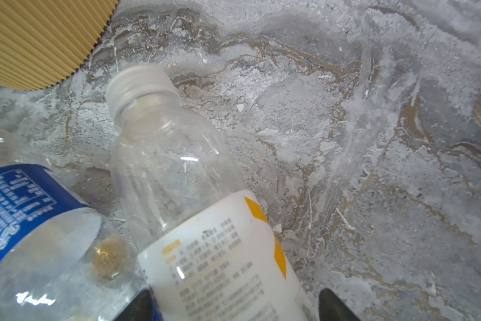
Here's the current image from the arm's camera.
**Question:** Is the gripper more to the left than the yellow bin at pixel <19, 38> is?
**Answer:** Nope.

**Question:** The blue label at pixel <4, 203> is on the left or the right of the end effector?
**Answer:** Left.

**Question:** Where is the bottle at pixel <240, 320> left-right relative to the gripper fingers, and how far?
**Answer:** 0.3 cm to the right.

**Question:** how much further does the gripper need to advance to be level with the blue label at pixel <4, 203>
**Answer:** Around 2.5 cm.

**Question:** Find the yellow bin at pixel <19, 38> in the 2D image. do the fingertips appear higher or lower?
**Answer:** Lower.

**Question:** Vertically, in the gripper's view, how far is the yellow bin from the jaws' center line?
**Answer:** 10.1 cm up.

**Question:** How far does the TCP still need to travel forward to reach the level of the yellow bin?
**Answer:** Around 10.1 cm.

